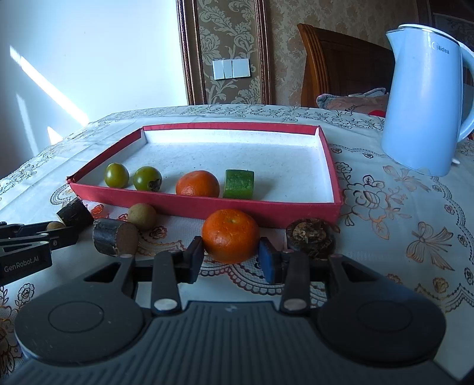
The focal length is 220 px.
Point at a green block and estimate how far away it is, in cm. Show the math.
Pixel: (239, 181)
Edges: (224, 183), (253, 185)
Apparent span = √((253 - 224)² + (185 - 183)²) = 29 px
Actual span ≈ 2.7 cm
Distance = focal length × actual span / apparent span = 220 × 2.7 / 29 = 20.5 cm
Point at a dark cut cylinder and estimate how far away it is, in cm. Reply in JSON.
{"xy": [114, 237], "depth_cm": 15.9}
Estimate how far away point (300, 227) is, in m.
0.162
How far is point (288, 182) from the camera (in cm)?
25.0
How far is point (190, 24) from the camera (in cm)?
72.9
